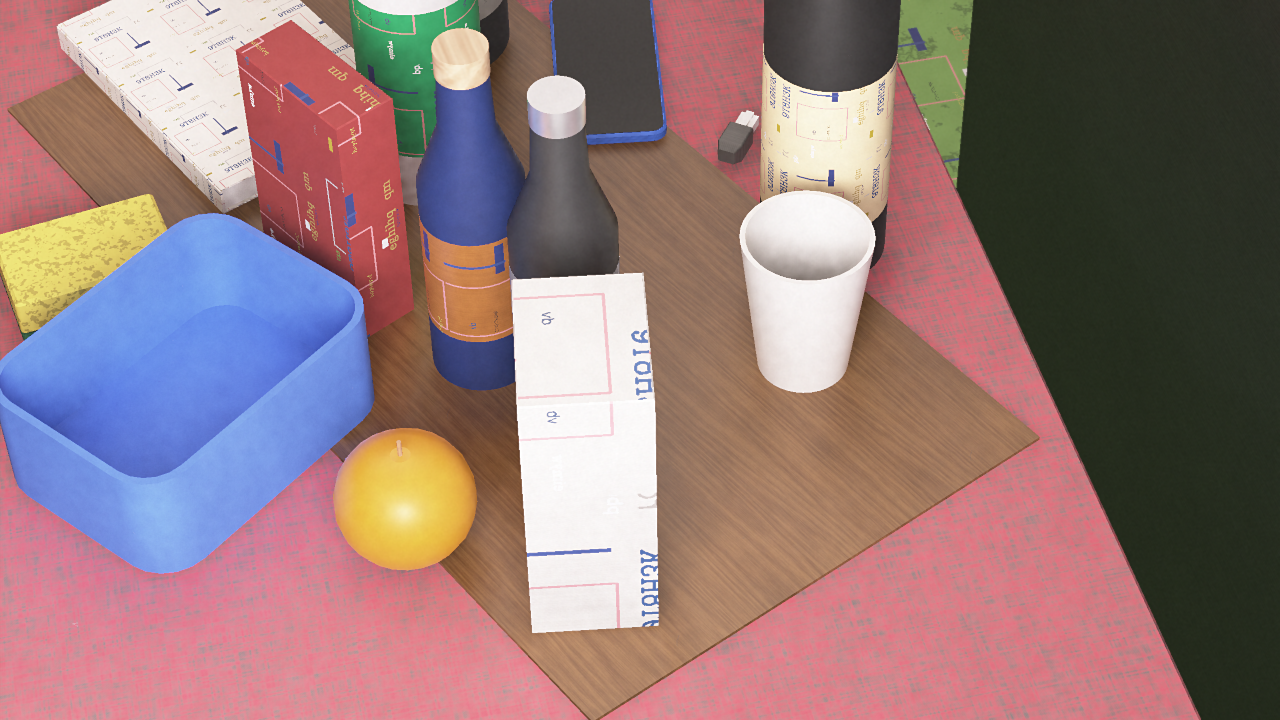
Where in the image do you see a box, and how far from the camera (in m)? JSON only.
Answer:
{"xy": [328, 166], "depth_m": 1.552}

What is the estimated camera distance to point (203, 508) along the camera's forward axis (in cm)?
150.4

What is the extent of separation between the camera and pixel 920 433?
1583 millimetres

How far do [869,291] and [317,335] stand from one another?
32.7 centimetres

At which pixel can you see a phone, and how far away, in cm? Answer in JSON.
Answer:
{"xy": [611, 66], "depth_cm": 179.5}

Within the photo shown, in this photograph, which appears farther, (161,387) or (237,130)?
(237,130)

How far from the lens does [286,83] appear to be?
1.548 m

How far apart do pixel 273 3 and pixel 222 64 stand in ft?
0.218

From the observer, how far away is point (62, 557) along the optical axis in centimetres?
153.3

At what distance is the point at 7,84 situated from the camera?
1.808 meters

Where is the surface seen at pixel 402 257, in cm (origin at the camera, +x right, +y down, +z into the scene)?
(-13.7, -5.9, 162.2)

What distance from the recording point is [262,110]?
5.193 feet

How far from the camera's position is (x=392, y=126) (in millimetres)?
1551

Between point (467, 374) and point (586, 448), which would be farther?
point (467, 374)

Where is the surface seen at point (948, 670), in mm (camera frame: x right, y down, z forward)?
(162, 163, 1470)

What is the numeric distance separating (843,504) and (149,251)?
418 millimetres

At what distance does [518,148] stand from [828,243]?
252 millimetres

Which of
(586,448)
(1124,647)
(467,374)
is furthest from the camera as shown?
(467,374)

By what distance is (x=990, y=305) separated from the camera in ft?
5.433
